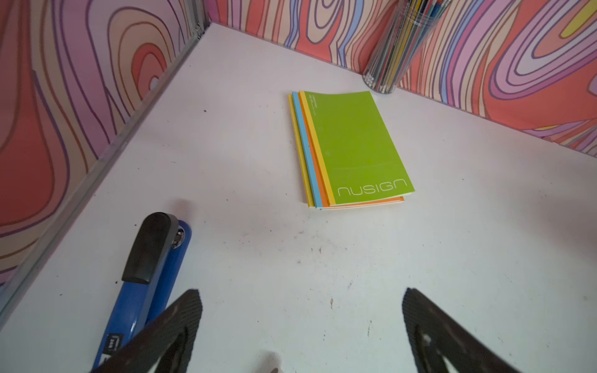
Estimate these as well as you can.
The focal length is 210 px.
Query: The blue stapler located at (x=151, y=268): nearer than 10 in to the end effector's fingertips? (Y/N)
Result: Y
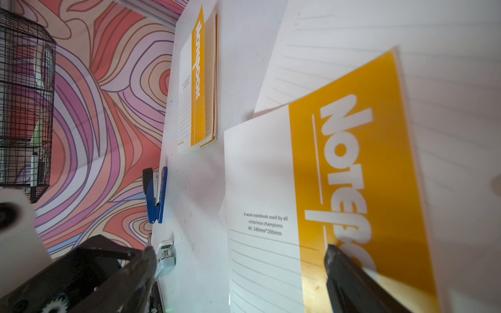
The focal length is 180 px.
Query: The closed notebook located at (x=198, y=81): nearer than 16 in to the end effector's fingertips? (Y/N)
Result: Y
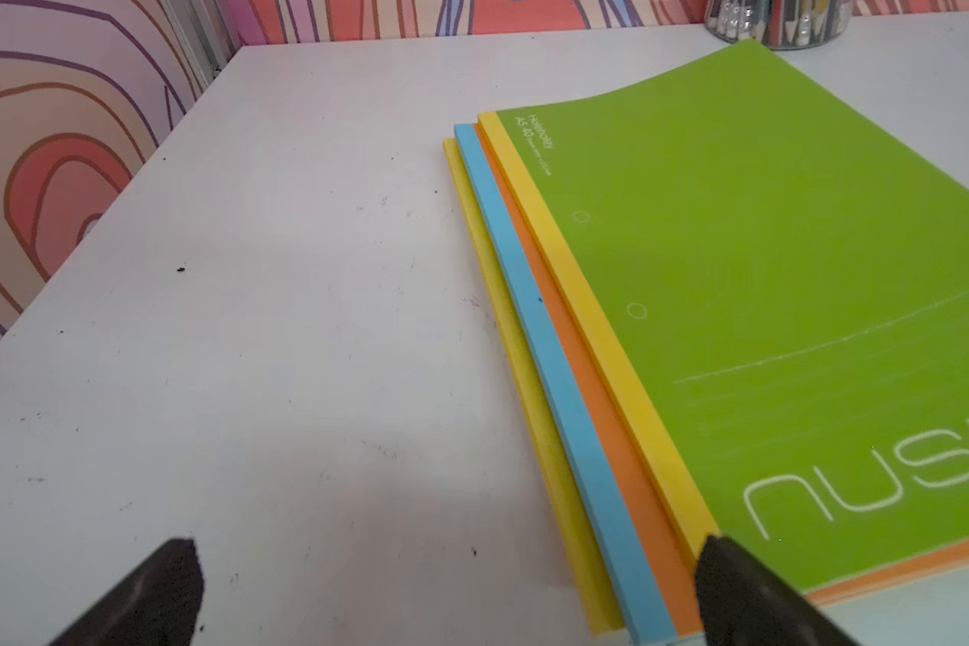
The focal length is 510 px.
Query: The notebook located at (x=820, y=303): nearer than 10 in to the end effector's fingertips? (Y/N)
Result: Y
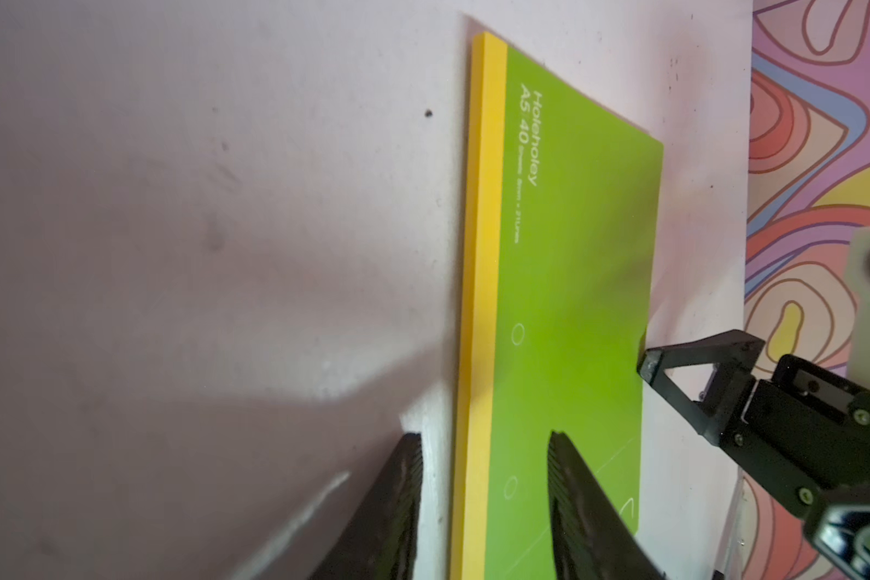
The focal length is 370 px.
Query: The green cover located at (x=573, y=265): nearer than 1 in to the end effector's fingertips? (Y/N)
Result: N
